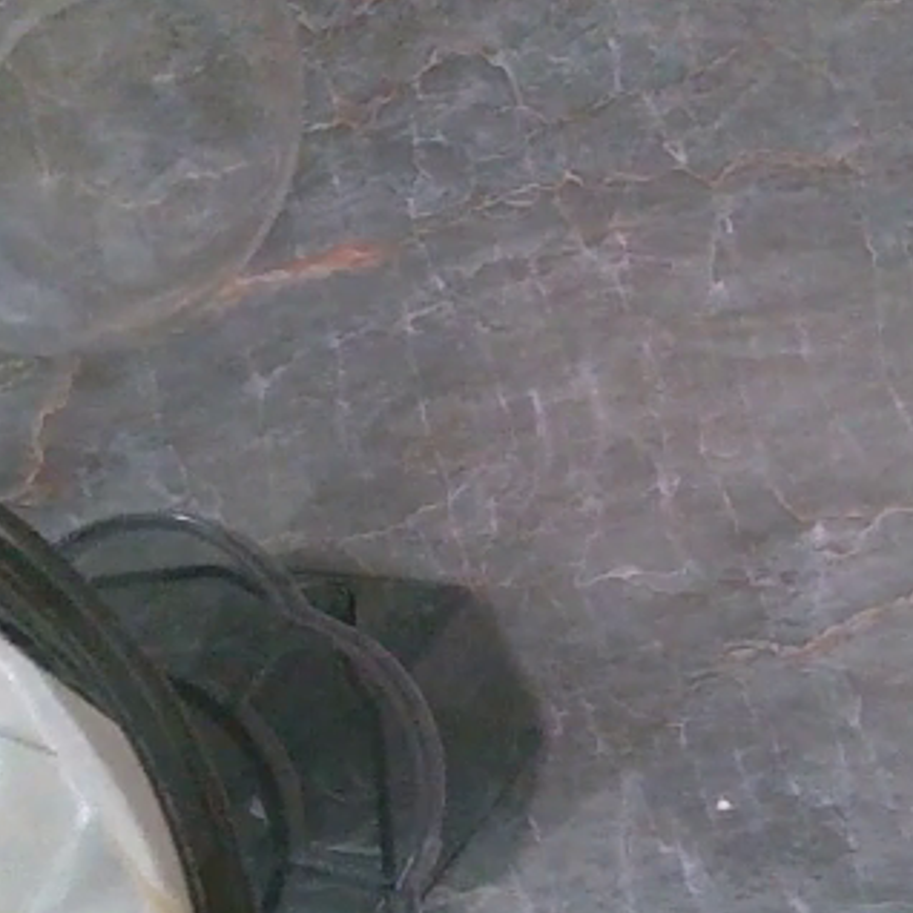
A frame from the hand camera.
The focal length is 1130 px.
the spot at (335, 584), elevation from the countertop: 0 centimeters
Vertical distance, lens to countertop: 26 centimeters
